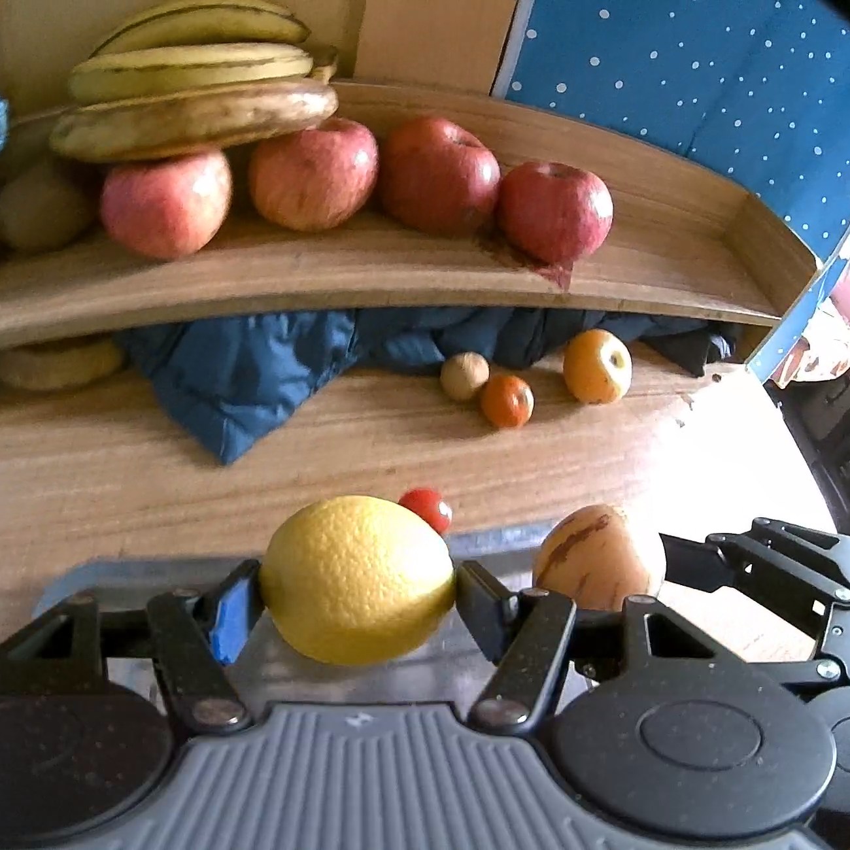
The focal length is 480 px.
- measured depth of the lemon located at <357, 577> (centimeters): 12.4
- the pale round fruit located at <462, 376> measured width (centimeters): 2.4
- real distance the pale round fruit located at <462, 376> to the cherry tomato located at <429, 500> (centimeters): 8.0
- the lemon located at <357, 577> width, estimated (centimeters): 5.4
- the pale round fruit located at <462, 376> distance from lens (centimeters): 25.9
